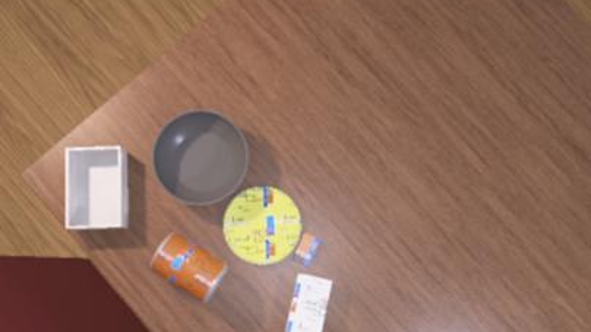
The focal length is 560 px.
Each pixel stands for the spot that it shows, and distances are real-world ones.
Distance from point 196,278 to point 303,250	19.1 centimetres
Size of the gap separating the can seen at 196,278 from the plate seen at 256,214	2.8 centimetres
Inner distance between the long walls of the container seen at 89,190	8.5 centimetres
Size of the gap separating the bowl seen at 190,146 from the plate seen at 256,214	1.6 centimetres
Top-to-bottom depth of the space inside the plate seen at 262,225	0.9 centimetres
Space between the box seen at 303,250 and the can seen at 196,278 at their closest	11.1 centimetres
